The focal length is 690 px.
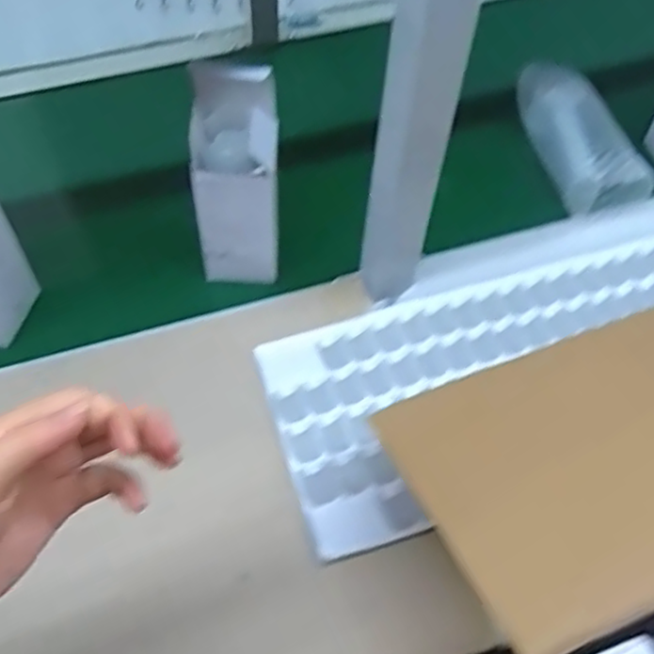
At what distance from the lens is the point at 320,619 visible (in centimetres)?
54.9

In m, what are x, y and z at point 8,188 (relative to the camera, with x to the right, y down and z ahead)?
(-0.463, -0.202, 0.955)

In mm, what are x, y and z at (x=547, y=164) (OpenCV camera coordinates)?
(254, -192, 807)

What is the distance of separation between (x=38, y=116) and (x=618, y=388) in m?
0.78

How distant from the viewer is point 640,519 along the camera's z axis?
0.46 m

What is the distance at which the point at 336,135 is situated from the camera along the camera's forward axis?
788mm

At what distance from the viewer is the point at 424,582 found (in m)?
0.57

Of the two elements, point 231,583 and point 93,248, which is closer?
point 231,583

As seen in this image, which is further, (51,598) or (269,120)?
(269,120)

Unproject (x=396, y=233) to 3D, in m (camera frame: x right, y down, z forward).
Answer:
(0.064, -0.089, 0.645)

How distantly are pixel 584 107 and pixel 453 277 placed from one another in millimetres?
258

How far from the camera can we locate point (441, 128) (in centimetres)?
53.6

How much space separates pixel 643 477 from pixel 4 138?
2.777ft

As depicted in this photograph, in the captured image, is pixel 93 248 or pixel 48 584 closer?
pixel 48 584

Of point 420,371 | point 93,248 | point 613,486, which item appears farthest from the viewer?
point 93,248

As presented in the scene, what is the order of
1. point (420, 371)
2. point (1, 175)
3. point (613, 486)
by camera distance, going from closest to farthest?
point (613, 486) < point (420, 371) < point (1, 175)

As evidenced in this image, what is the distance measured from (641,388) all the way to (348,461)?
0.764 feet

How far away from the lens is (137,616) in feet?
1.74

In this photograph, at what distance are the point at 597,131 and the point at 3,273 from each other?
2.094 feet

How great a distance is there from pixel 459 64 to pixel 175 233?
0.38 meters

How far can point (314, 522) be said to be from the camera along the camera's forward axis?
0.58 m

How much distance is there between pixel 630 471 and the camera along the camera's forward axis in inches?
19.14

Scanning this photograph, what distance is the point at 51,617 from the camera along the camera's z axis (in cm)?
52.4
